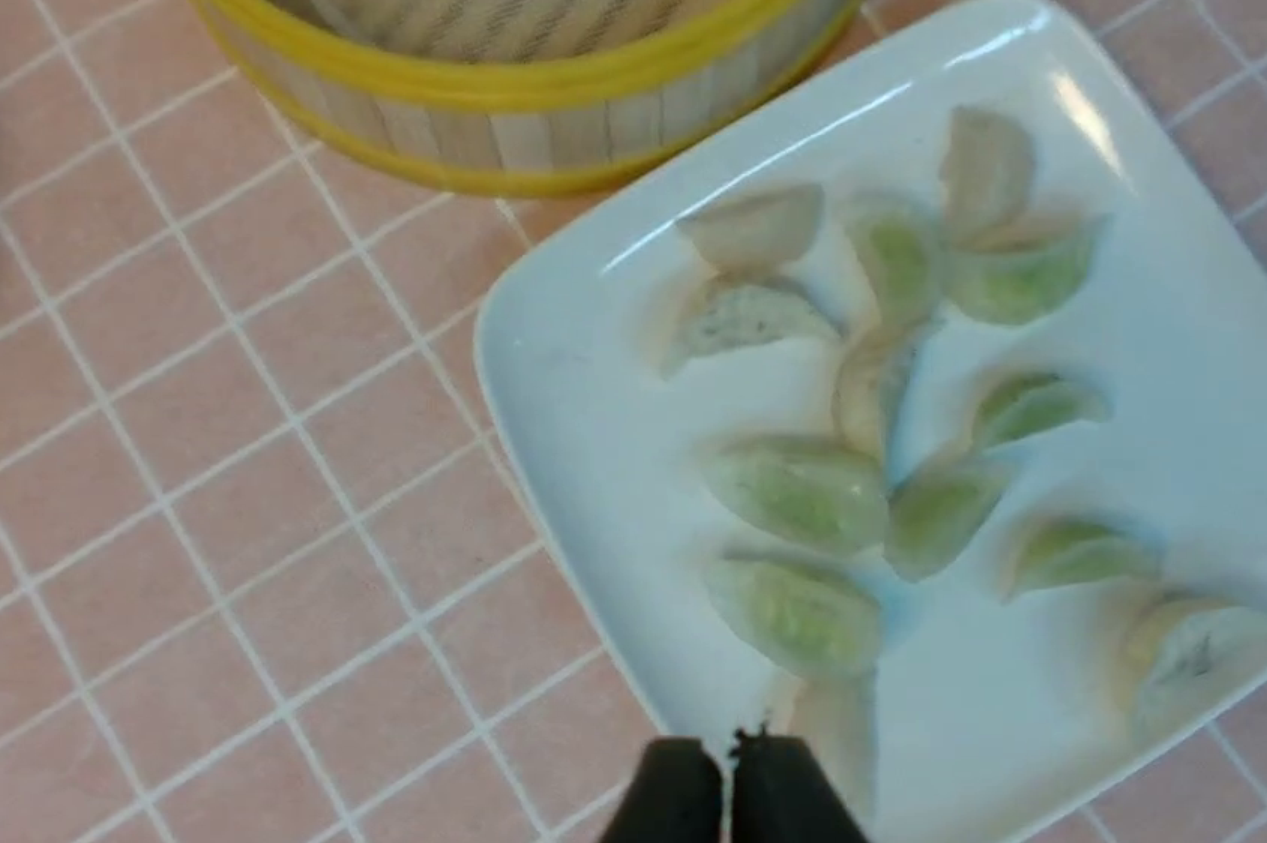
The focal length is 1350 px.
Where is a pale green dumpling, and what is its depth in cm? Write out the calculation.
Position in the image: (793, 485)
Opposite edges: (709, 460), (885, 515)
Size in pixels = √((885 − 709)² + (515 − 460)²) = 184 px
True size ≈ 5.8 cm
Depth = focal length × true size ÷ size in pixels = 1350 × 5.8 ÷ 184 = 42.6 cm
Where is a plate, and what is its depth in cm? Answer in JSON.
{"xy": [1234, 458], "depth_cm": 43.9}
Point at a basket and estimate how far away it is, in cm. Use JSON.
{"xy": [560, 125], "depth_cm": 41.5}
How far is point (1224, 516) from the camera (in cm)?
43.5
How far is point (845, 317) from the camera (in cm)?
44.5
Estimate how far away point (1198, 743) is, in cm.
42.7
